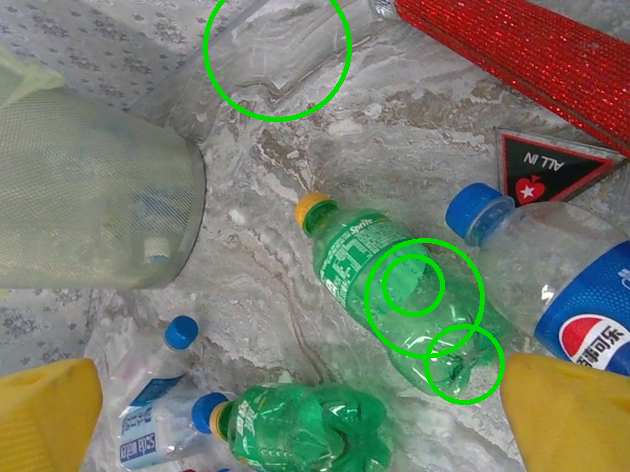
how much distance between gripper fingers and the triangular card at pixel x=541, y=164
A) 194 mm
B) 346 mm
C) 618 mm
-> A
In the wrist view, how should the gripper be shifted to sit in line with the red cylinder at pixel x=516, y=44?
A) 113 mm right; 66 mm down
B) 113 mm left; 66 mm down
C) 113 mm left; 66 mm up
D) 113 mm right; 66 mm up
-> D
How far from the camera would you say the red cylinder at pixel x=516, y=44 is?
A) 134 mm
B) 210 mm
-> B
